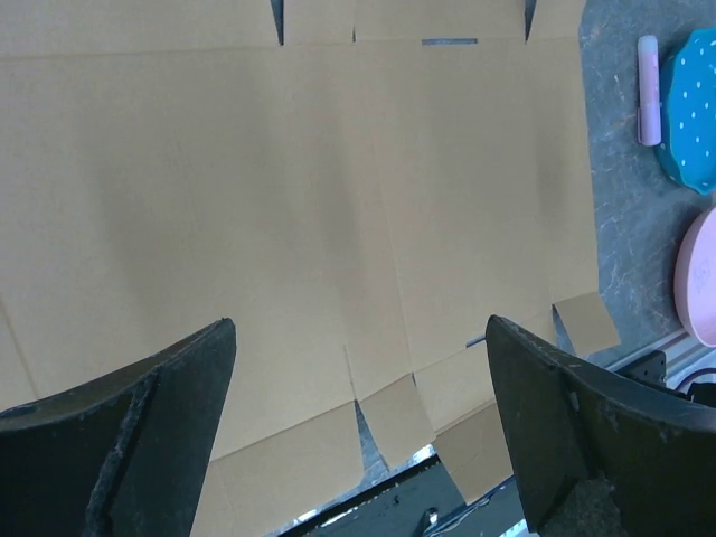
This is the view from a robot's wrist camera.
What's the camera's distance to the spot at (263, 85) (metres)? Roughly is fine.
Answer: About 0.28 m
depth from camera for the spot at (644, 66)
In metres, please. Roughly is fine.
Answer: About 0.48 m
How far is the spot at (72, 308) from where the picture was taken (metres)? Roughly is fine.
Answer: About 0.24 m
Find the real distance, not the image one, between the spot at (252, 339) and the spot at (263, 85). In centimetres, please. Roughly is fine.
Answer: About 17 cm
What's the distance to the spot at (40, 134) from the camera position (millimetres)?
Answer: About 225 mm
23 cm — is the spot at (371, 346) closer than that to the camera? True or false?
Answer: False
